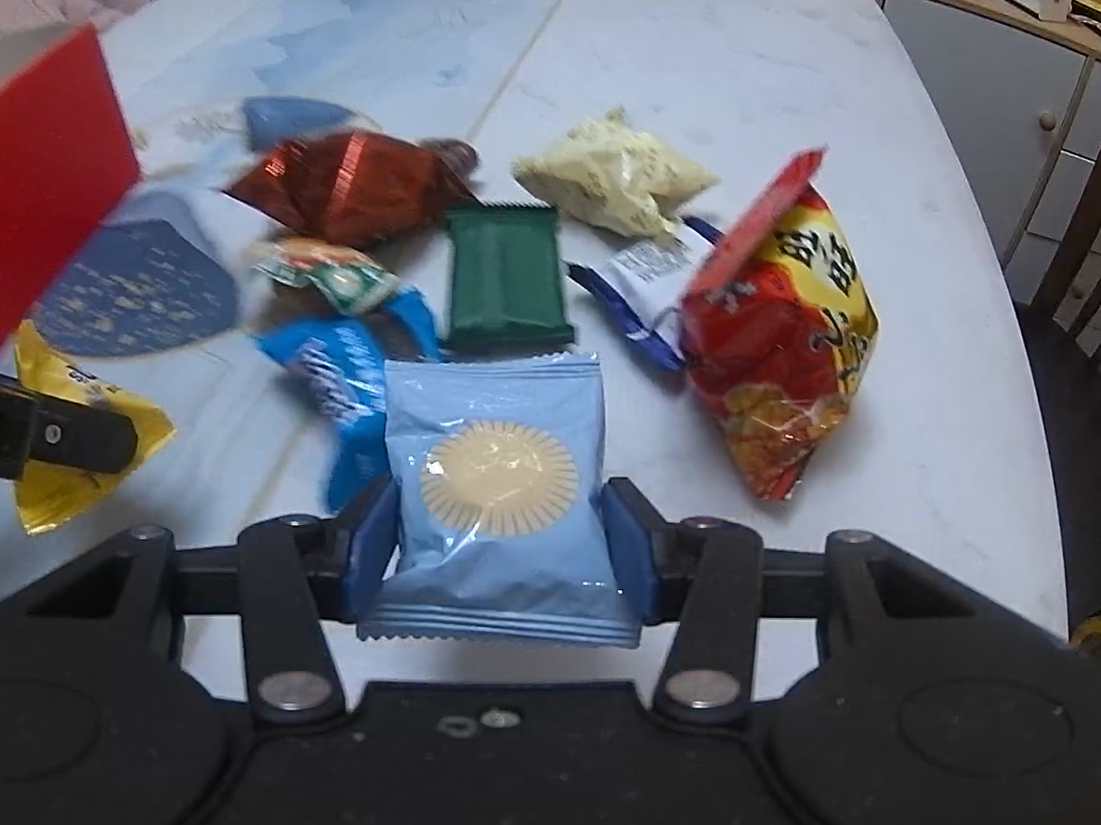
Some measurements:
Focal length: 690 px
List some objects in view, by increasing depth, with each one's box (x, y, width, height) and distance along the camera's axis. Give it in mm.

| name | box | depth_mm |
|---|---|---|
| blue and white packet | [358, 353, 282, 295] | 144 |
| red snack bag | [681, 151, 197, 349] | 197 |
| blue candy wrapper | [256, 318, 132, 196] | 226 |
| blue candy wrapper | [380, 287, 64, 75] | 260 |
| blue and white packet | [568, 217, 155, 155] | 267 |
| red snack bag | [228, 130, 244, 118] | 277 |
| green snack packet | [445, 203, 130, 149] | 282 |

